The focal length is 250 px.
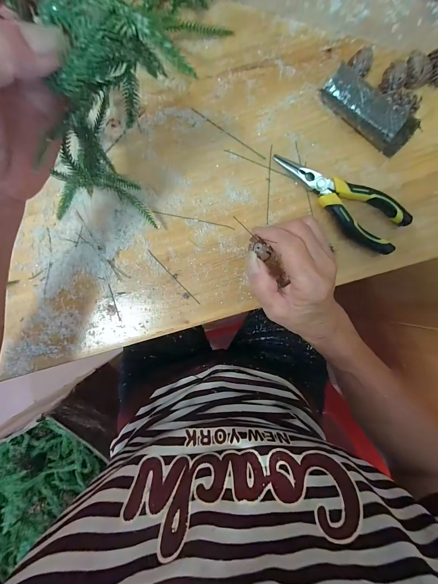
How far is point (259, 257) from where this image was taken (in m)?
0.23

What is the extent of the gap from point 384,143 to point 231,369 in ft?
1.07

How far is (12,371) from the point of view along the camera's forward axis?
0.28m

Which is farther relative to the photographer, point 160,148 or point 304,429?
point 304,429

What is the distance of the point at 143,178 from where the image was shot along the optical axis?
0.29 metres

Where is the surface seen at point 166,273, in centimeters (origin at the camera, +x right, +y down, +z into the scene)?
(-5.9, -2.1, 28.7)

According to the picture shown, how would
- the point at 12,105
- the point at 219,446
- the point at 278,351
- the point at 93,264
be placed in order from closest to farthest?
the point at 12,105, the point at 219,446, the point at 93,264, the point at 278,351

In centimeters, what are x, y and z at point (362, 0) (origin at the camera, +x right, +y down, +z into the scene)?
(15.9, -32.3, 28.1)

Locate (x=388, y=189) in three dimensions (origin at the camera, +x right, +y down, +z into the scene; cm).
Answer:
(19.4, -11.7, 29.1)

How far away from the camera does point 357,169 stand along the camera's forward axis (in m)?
0.29

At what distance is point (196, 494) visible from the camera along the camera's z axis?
198 millimetres

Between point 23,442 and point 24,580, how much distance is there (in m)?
0.56

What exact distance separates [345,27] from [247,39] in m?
0.11

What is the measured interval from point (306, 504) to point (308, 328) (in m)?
0.14

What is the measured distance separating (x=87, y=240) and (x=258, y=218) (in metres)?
0.19

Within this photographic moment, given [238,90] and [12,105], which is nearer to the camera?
[12,105]

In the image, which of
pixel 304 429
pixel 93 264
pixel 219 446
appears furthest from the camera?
pixel 304 429

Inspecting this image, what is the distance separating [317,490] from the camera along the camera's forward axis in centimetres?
21.4

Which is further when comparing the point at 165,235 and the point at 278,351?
the point at 278,351

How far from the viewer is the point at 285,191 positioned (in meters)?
0.29

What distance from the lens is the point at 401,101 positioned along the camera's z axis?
0.892 ft

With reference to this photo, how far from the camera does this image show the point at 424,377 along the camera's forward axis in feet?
1.96

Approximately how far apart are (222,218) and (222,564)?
287 mm
